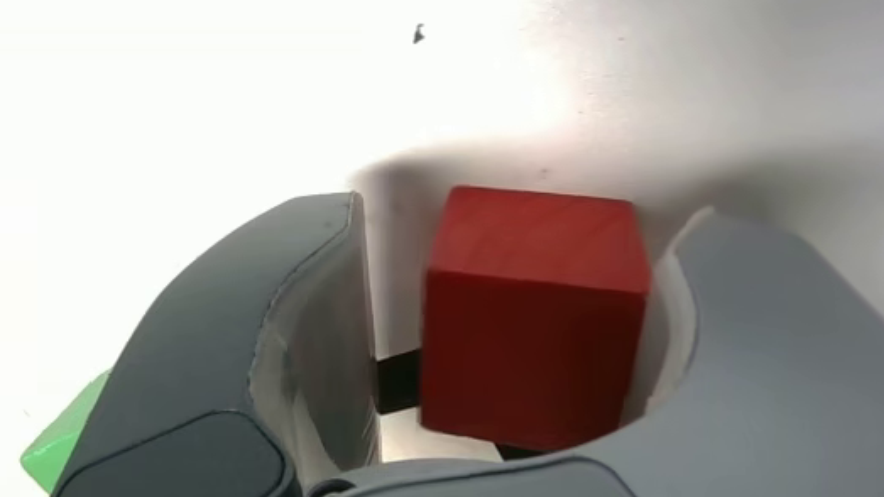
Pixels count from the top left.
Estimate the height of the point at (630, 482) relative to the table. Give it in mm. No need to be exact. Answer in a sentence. The point at (630, 482) is 99 millimeters above the table.
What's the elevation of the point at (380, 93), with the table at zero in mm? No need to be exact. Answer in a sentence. Measured up from the table, the point at (380, 93) is at 0 millimeters.
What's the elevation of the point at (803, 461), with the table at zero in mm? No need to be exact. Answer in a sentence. Relative to the table, the height of the point at (803, 461) is 93 millimeters.
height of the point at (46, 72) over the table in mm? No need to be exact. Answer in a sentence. Measured up from the table, the point at (46, 72) is at 0 millimeters.
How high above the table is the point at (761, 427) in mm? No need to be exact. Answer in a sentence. Measured up from the table, the point at (761, 427) is at 90 millimeters.
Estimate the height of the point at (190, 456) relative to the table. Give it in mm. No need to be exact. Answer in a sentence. Relative to the table, the height of the point at (190, 456) is 100 millimeters.
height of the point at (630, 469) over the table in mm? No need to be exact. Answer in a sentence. Measured up from the table, the point at (630, 469) is at 97 millimeters.
